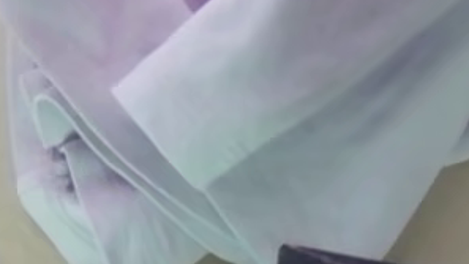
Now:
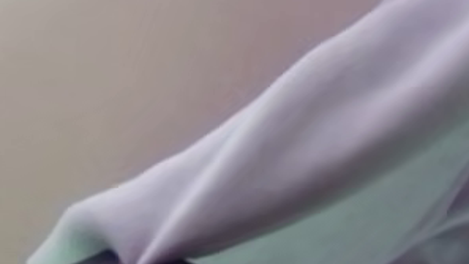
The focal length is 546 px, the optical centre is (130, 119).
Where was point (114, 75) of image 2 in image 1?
out of view
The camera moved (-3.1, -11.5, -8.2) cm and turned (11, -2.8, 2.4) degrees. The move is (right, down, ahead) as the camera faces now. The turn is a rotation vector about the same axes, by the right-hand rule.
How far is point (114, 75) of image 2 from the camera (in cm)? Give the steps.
Same point in image 1: out of view, so can't triangulate
Estimated depth ≈ 41.6 cm
